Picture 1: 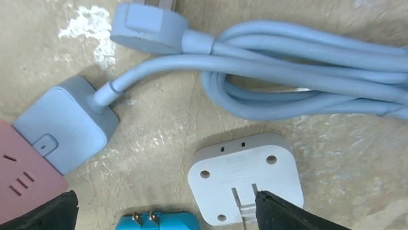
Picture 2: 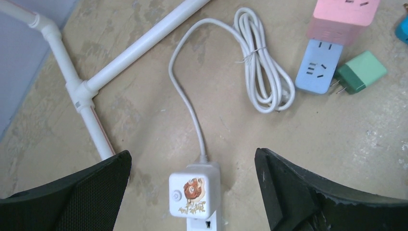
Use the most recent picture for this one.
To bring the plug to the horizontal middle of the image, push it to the left.
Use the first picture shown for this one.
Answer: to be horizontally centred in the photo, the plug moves right.
